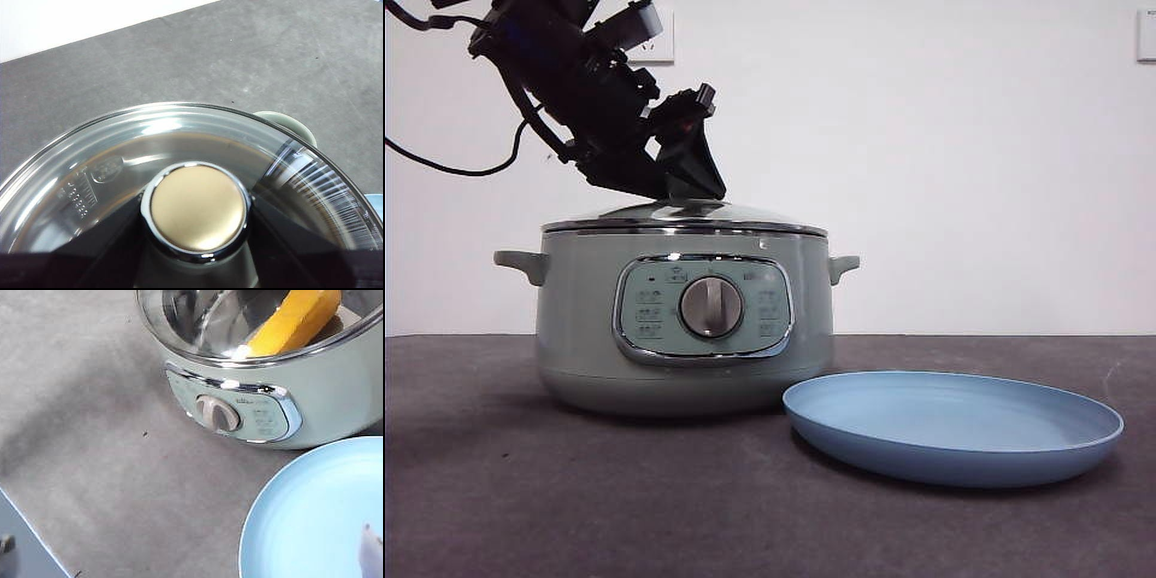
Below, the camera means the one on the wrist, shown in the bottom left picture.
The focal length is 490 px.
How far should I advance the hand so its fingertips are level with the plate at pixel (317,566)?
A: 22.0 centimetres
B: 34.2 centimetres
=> A
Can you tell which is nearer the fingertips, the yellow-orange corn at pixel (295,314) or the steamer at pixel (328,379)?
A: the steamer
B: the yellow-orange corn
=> A
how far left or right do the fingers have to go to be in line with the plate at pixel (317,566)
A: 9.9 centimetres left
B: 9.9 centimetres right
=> B
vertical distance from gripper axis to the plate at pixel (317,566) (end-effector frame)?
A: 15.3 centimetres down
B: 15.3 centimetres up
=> A
